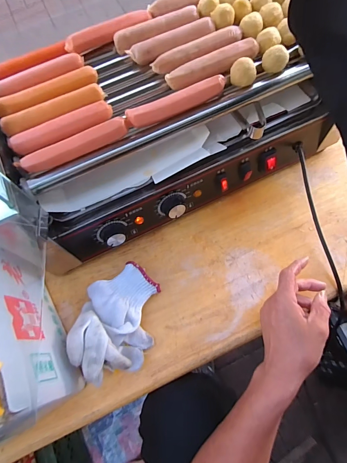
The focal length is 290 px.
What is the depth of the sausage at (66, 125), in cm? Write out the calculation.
Edge pixels: (11, 149), (111, 107)
Physical size ≈ 14.2 cm
Size in pixels = sqrt((111 - 11)^2 + (149 - 107)^2) = 108 px
Depth = focal length * physical size / size in pixels = 290 * 14.2 / 108 = 38.1 cm
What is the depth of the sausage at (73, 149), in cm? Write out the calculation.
Edge pixels: (22, 169), (126, 124)
Physical size ≈ 14.0 cm
Size in pixels = sqrt((126 - 22)^2 + (169 - 124)^2) = 113 px
Depth = focal length * physical size / size in pixels = 290 * 14.0 / 113 = 35.9 cm
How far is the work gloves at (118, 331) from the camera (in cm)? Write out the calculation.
Edge pixels: (141, 267), (90, 384)
Physical size ≈ 19.3 cm
Size in pixels = sqrt((141 - 90)^2 + (384 - 267)^2) = 128 px
Depth = focal length * physical size / size in pixels = 290 * 19.3 / 128 = 43.7 cm
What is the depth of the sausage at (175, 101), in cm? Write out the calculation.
Edge pixels: (128, 121), (225, 83)
Physical size ≈ 13.8 cm
Size in pixels = sqrt((225 - 128)^2 + (121 - 83)^2) = 104 px
Depth = focal length * physical size / size in pixels = 290 * 13.8 / 104 = 38.5 cm
